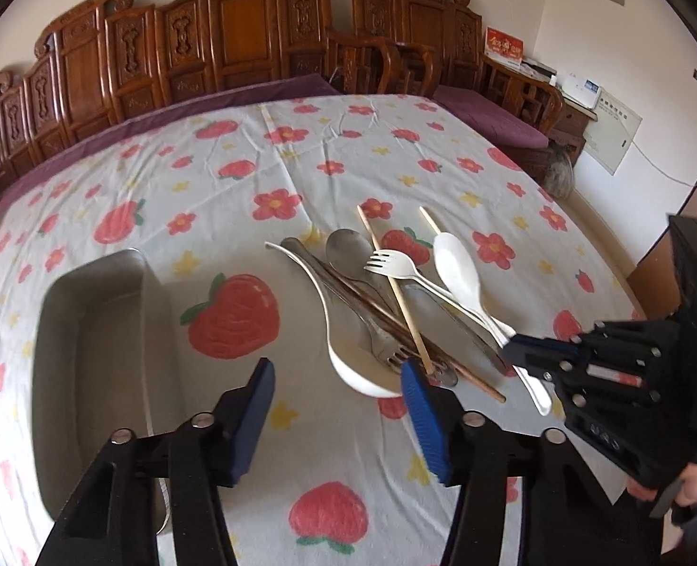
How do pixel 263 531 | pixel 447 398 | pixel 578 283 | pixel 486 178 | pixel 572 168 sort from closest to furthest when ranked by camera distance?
pixel 447 398, pixel 263 531, pixel 578 283, pixel 486 178, pixel 572 168

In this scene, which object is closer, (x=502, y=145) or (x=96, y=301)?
(x=96, y=301)

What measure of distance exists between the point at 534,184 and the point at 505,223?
6.94 inches

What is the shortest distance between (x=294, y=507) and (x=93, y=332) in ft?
0.755

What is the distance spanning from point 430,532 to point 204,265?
0.287 meters

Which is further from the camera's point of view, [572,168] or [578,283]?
[572,168]

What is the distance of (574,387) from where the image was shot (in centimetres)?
11.7

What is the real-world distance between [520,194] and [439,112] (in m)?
0.308

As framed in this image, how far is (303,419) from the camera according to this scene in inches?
7.08

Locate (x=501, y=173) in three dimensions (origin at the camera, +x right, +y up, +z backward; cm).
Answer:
(25.2, 18.0, -40.8)

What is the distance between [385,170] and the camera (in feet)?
1.191

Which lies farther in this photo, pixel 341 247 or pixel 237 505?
pixel 341 247

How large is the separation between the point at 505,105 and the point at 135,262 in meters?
1.511

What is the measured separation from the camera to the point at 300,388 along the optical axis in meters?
0.193

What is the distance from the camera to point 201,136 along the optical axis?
16.06 inches

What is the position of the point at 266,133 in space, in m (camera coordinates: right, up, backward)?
(-0.130, 0.242, -0.413)

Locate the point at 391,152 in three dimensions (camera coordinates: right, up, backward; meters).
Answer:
(0.064, 0.193, -0.397)

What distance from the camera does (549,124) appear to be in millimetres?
895

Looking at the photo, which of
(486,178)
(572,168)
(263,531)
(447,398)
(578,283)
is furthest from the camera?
(572,168)

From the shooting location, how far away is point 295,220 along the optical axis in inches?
11.45

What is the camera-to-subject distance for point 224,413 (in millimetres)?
77

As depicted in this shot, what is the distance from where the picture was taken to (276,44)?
2.737 feet

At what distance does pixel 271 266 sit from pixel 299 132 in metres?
0.279
